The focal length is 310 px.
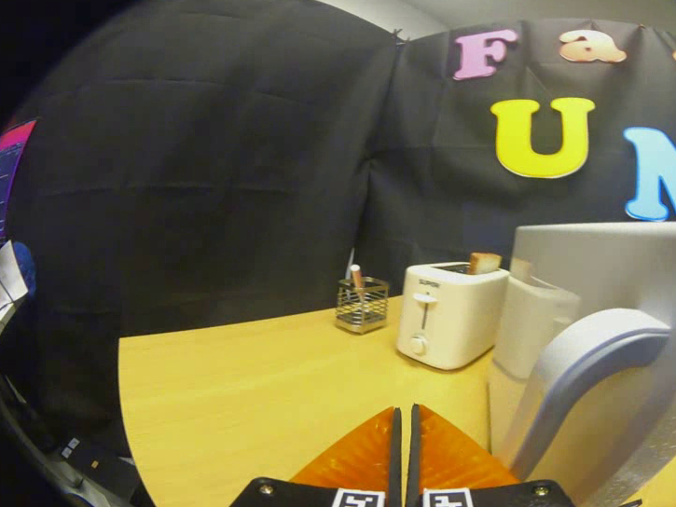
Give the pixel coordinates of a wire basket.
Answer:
[362,304]

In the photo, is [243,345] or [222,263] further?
[222,263]

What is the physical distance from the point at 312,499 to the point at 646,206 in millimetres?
812

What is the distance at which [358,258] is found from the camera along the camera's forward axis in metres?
1.116

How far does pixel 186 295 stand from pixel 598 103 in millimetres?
1352

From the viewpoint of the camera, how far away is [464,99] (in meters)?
0.848

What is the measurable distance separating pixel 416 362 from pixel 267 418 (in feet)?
0.826

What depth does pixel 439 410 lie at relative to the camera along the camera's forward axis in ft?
0.960

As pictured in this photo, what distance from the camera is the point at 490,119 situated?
77.5cm

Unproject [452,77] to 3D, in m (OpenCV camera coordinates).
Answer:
(0.357, -0.760, 0.891)

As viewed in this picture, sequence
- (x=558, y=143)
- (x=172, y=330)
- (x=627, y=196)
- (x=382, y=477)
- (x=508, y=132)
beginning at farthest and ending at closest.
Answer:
(x=172, y=330) > (x=508, y=132) > (x=558, y=143) > (x=627, y=196) > (x=382, y=477)

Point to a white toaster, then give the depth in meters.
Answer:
(450, 315), 0.366 meters

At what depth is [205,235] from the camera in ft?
2.871

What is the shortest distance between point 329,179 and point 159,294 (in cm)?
69.1

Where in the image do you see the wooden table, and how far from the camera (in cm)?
(245,399), 33.7 cm

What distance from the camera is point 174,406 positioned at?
0.305m

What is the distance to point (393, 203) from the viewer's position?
1.013 metres

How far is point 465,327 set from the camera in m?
0.361

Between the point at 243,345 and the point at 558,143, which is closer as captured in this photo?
the point at 243,345

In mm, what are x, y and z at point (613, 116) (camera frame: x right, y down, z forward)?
(670, -469, 476)
